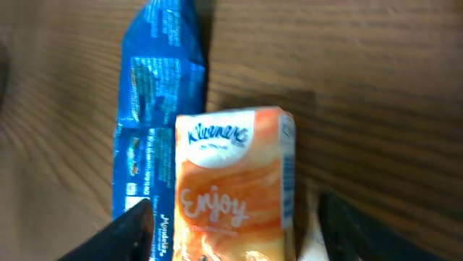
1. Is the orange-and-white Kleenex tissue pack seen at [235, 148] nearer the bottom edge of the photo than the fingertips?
No.
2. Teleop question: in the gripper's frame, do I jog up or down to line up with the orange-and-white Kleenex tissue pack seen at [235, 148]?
Up.
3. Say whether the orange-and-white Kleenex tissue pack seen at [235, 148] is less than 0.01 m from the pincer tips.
No.
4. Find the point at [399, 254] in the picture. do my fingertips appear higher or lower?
Higher.
